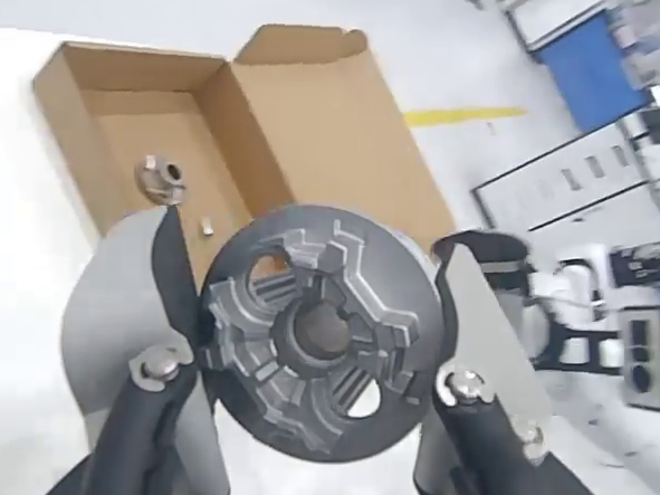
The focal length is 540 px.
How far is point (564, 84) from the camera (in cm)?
476.5
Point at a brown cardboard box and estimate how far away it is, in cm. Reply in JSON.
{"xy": [299, 117], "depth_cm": 66.8}
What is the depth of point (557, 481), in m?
0.084
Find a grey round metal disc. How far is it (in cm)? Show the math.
Position in the image: (325, 351)
Edge pixels: (318, 460), (326, 207)
Span in pixels = √((326 - 318)² + (460 - 207)²) = 253 px
Real span ≈ 5.6 cm
Distance from the camera = focal length · real span / span in pixels = 540 · 5.6 / 253 = 12.0 cm
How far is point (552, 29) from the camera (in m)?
4.503
